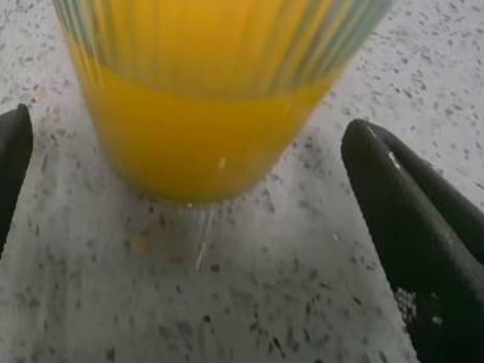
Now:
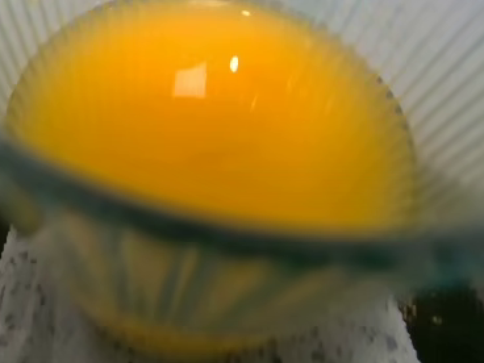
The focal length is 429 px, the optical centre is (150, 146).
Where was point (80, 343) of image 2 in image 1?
[110, 194]
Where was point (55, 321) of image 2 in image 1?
[90, 179]
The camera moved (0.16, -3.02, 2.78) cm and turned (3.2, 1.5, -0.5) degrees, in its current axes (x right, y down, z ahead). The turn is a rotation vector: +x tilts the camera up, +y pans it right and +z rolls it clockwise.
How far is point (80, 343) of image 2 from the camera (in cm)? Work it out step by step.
In image 1: (110, 194)
Lens distortion: small
Without the rotation = (110, 194) rotated by (-3.2, -1.5, 0.5) degrees = (98, 218)
Shift in y = 218 − 343 = -125 px
Pixels from centre = 218 − 146 = 72 px
Depth = (focal length × move down − pixels from centre × move ahead) / shift = (429 × (-3.02) − 72 × 2.78) / (-125) = (-1295.58 − 200.16) / (-125) = -1495.74 / (-125) = 12.0 cm
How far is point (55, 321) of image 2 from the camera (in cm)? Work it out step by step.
In image 1: (90, 179)
Lens distortion: small
Without the rotation = (90, 179) rotated by (-3.2, -1.5, 0.5) degrees = (78, 203)
Shift in y = 203 − 321 = -118 px
Pixels from centre = 203 − 146 = 57 px
Depth = (focal length × move down − pixels from centre × move ahead) / shift = (429 × (-3.02) − 57 × 2.78) / (-118) = (-1295.58 − 158.46) / (-118) = -1454.04 / (-118) = 12.3 cm
